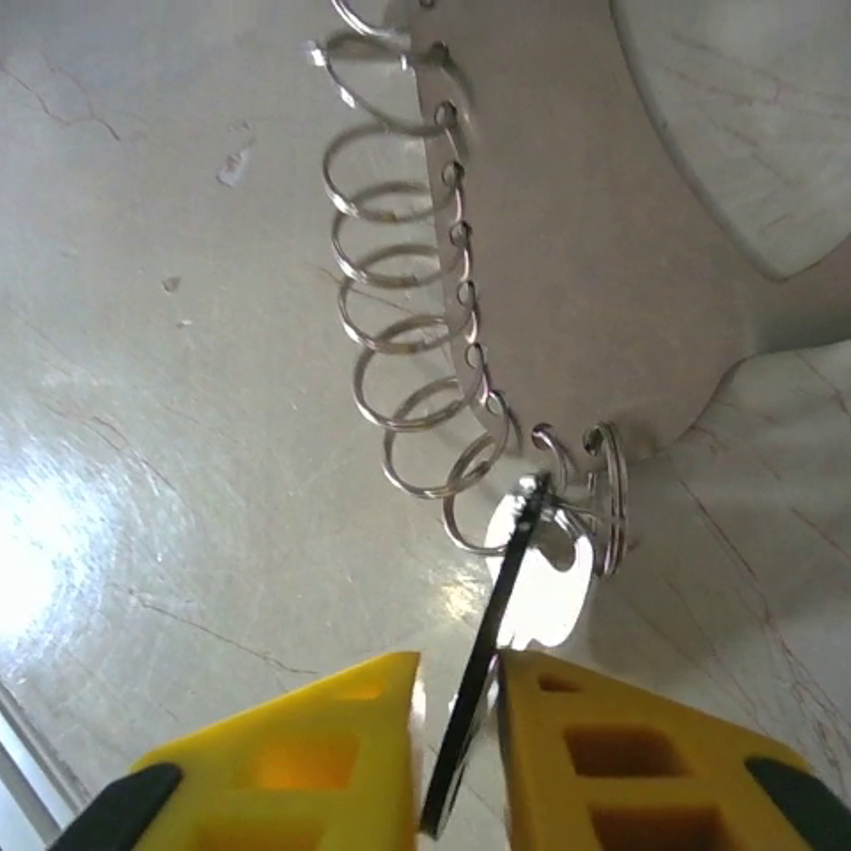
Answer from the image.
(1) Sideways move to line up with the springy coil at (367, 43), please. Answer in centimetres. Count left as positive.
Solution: 1.6
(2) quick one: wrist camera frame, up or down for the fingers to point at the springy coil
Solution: up
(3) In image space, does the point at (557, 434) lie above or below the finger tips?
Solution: above
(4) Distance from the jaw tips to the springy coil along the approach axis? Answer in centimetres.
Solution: 7.5
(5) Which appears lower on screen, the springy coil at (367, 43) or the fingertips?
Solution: the fingertips
